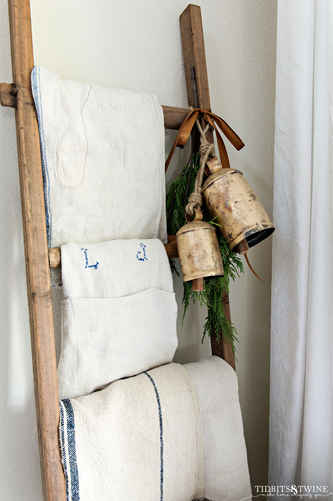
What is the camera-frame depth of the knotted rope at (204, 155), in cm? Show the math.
Edges: (208, 124), (197, 209)
Real size across the line of sight ≈ 15.8 cm
Apparent size = √((208 − 197)² + (209 − 124)²) = 86 px
Focal length ≈ 330 px
Distance = focal length × real size / apparent size = 330 × 15.8 / 86 = 60.6 cm
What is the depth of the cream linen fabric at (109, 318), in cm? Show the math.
Edges: (104, 241), (104, 387)
Real size across the line of sight ≈ 24.4 cm
Apparent size = 387 − 241 = 146 px
Distance = focal length × real size / apparent size = 330 × 24.4 / 146 = 55.2 cm
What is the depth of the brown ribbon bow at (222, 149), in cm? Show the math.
Edges: (172, 145), (244, 145)
Real size across the line of sight ≈ 14.2 cm
Apparent size = 244 − 172 = 72 px
Distance = focal length × real size / apparent size = 330 × 14.2 / 72 = 65.1 cm
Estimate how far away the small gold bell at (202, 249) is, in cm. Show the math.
Edges: (195, 208), (207, 277)
Real size across the line of sight ≈ 11.4 cm
Apparent size = √((207 − 195)² + (277 − 208)²) = 70 px
Distance = focal length × real size / apparent size = 330 × 11.4 / 70 = 53.7 cm
